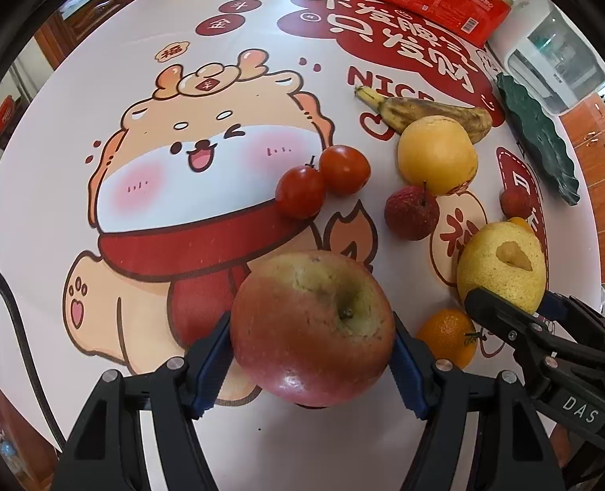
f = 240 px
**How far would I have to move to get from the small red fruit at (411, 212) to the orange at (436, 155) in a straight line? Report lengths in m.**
Looks like 0.037 meters.

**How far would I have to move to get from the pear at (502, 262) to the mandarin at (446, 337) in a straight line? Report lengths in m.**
Looks like 0.054 meters.

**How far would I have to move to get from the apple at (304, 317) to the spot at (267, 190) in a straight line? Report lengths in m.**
Looks like 0.090 meters.

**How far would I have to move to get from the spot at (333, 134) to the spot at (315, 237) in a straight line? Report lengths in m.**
Looks like 0.076 meters.

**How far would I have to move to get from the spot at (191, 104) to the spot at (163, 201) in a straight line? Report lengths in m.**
Looks like 0.081 meters.

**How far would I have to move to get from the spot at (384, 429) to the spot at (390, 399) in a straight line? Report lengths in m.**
Looks like 0.024 meters.

